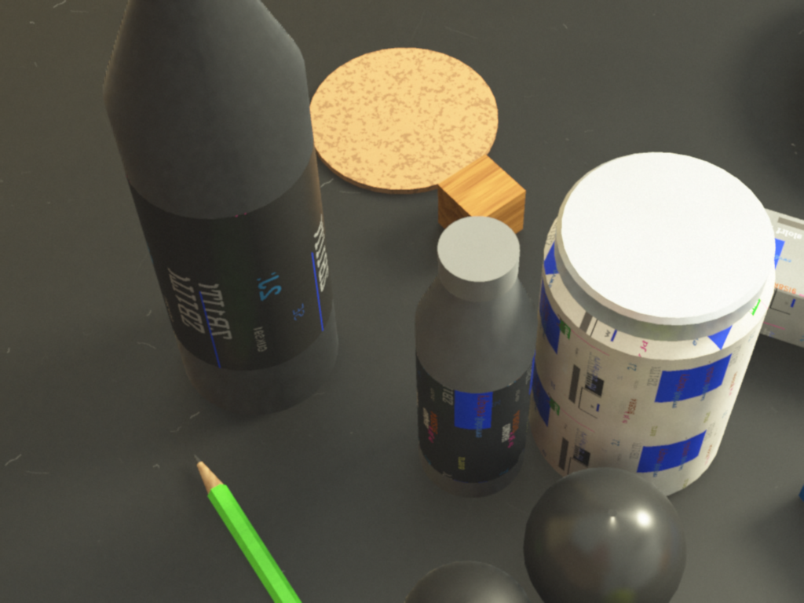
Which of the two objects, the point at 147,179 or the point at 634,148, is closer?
the point at 147,179

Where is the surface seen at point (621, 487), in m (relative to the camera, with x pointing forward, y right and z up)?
(0.535, 0.088, -0.074)

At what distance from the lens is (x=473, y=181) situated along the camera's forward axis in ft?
2.20

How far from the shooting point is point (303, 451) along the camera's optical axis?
620 millimetres

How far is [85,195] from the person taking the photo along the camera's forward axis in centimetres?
71.1

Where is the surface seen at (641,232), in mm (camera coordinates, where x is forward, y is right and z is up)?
(507, 91, 26)

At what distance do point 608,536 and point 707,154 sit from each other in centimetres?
27.1

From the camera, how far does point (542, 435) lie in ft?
1.96

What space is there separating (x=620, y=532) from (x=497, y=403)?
70 millimetres

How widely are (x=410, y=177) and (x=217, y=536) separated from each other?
0.724 feet

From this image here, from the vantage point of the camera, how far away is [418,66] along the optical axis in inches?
29.64

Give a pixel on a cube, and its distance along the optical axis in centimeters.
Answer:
(481, 195), 66.4 centimeters

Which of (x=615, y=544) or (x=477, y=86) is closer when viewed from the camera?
(x=615, y=544)

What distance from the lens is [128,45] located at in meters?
0.47

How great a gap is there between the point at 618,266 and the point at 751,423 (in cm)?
16.5

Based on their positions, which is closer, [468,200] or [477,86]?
[468,200]

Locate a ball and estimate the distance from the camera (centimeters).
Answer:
[604, 540], 52.1 centimeters

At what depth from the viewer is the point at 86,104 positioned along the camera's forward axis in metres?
0.75

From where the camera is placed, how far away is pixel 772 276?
1.694 feet
